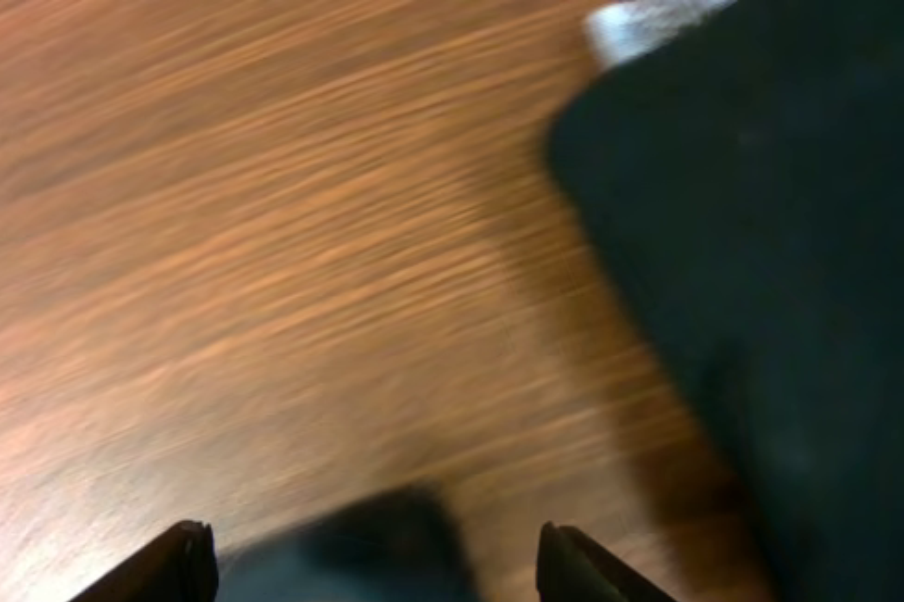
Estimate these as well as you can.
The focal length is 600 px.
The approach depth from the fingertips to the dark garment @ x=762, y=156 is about 6.1cm.
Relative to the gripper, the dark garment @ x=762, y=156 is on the right.
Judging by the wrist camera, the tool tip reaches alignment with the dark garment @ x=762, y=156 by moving up.
